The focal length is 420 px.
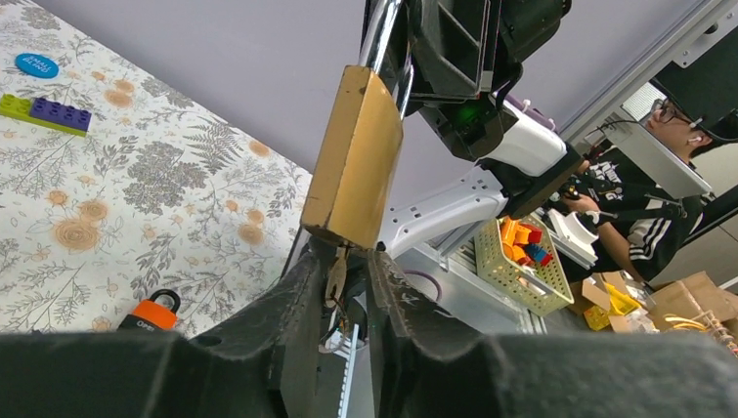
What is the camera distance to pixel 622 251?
138.6cm

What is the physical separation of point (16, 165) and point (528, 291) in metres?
0.910

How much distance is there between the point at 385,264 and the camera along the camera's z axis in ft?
0.411

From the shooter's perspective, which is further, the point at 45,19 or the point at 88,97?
the point at 45,19

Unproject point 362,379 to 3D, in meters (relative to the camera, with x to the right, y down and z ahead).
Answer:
(-0.009, 0.224, 0.551)

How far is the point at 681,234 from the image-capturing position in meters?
1.350

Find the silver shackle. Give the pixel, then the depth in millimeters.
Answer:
[381, 22], 146 millimeters

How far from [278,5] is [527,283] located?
734 mm

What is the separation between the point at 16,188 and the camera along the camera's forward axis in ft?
1.464

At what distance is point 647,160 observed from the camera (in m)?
0.933

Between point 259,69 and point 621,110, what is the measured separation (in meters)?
0.729

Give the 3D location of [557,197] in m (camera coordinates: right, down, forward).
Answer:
(0.643, -0.038, 1.455)

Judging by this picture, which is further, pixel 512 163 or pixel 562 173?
pixel 562 173

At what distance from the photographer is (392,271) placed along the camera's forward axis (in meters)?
0.118

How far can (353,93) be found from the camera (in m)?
0.125

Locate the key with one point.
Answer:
[335, 279]

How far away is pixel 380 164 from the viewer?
146mm

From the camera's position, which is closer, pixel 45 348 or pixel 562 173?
pixel 45 348

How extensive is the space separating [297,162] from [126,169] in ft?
1.104
